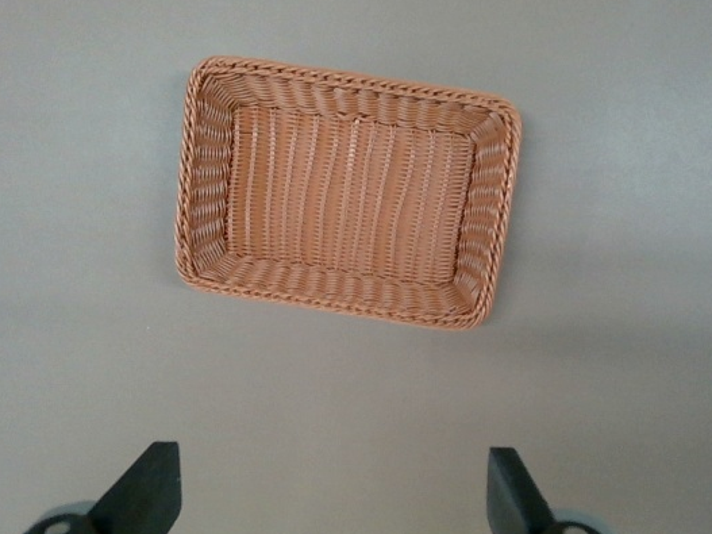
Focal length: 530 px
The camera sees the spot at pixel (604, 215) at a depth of 59.2cm.
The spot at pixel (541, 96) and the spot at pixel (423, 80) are 13.1cm apart.
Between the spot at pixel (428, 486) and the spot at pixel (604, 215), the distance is 39.3cm.
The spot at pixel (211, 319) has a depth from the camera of 64.0cm.
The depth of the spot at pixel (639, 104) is 57.2cm.
